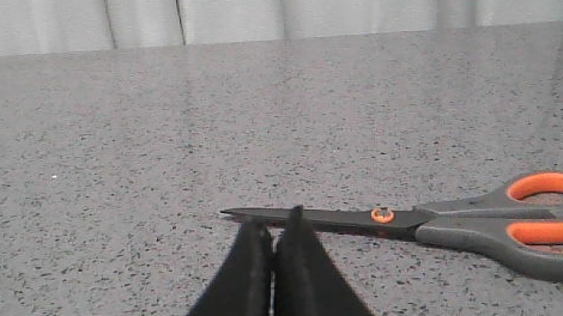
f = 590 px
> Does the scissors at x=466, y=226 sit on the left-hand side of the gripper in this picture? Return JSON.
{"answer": false}
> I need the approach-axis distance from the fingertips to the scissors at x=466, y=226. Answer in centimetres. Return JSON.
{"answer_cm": 13.3}
